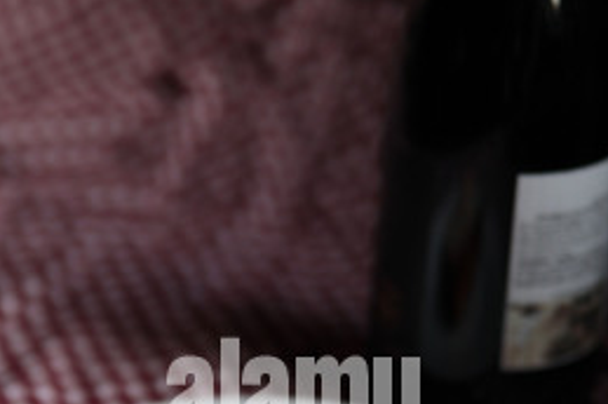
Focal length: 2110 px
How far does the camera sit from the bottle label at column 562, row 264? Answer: 0.874 metres
